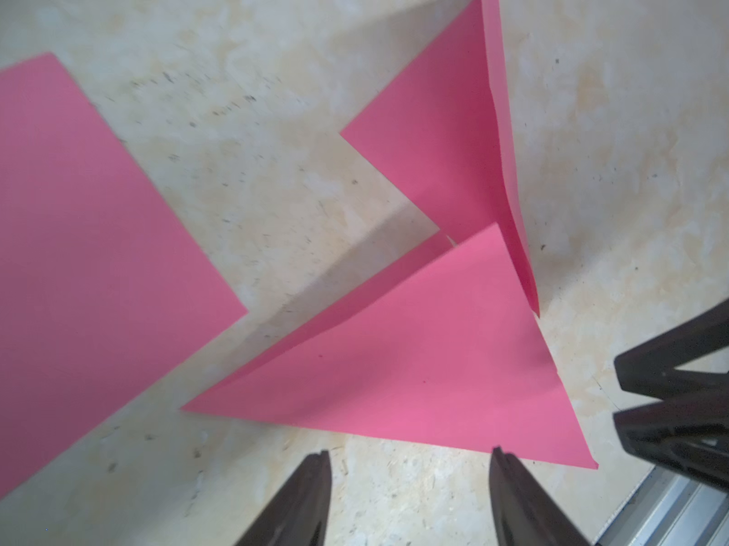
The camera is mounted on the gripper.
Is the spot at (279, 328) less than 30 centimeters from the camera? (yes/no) yes
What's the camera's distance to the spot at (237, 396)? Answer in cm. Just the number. 17.8
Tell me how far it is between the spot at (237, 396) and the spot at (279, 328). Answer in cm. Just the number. 4.1
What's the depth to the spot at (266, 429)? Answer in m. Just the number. 0.176
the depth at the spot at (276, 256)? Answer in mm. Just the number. 195
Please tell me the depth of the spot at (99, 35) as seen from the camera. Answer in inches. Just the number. 8.2
